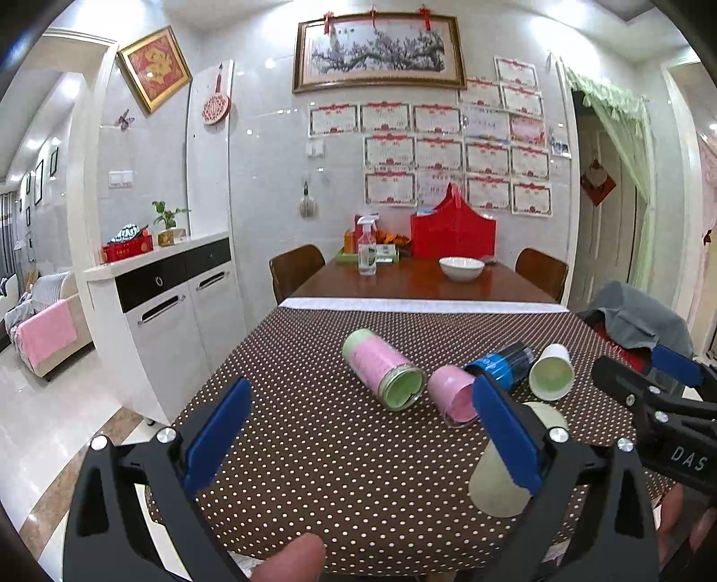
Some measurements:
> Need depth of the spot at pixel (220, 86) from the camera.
47.6 inches.
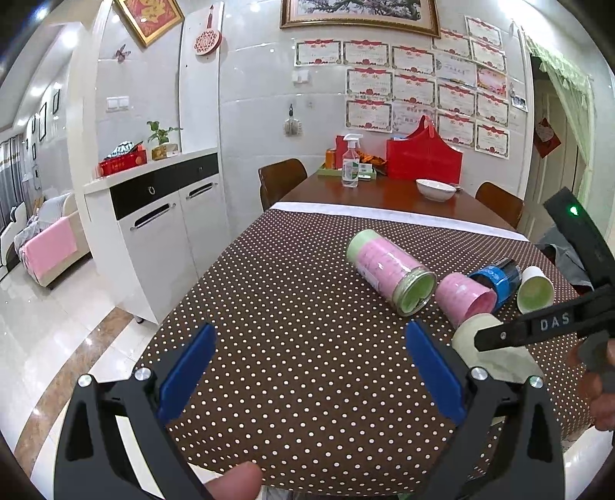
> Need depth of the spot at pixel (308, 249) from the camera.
17.7 inches.
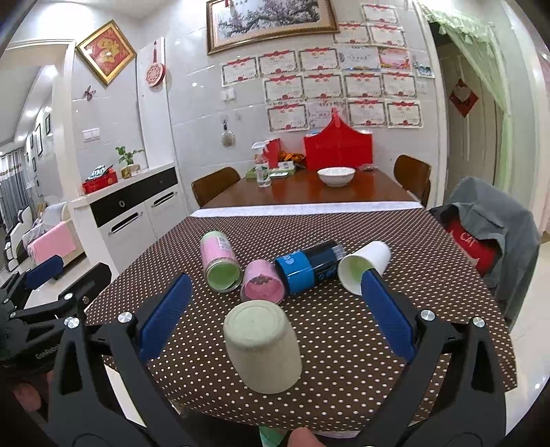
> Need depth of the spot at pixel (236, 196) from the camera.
36.9 inches.
